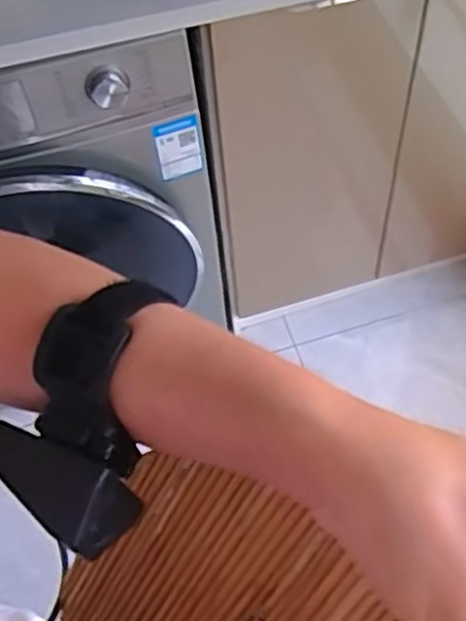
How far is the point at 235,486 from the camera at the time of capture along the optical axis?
35.1cm

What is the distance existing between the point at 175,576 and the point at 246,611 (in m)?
0.057

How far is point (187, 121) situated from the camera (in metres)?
0.990

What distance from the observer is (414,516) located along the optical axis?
0.225m

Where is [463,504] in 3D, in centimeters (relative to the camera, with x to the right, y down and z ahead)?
(7.1, 5.8, 22.5)

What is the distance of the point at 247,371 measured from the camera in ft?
0.865

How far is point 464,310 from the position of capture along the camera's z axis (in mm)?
1663

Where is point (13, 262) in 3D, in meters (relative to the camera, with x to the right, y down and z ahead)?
(-0.096, -0.023, 0.321)

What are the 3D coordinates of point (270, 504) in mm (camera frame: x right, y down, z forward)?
(18, 85, 333)

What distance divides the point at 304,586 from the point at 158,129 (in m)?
0.764

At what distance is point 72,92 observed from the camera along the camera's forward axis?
0.890 meters

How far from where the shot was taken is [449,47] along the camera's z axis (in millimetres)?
1638

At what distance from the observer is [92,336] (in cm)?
28.2

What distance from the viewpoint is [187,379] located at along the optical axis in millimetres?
269
